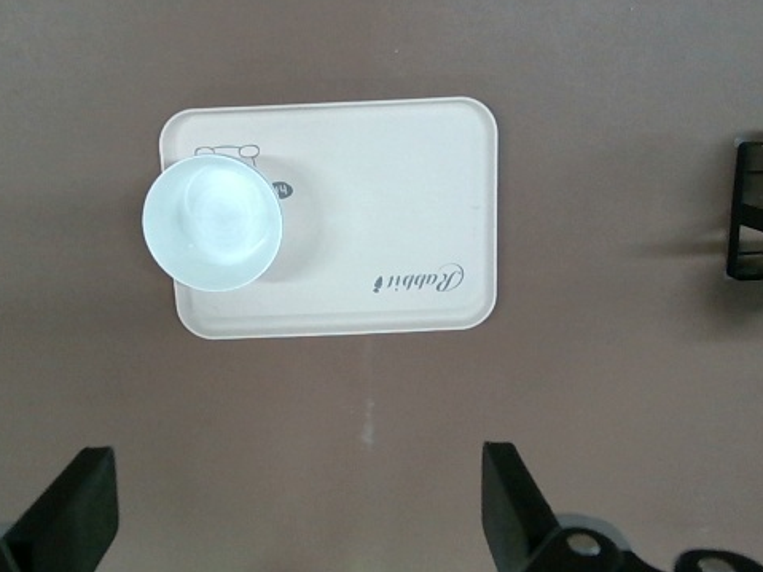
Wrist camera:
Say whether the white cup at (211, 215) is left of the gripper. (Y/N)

Y.

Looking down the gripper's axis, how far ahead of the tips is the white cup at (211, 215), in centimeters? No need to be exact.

41 centimeters or so.

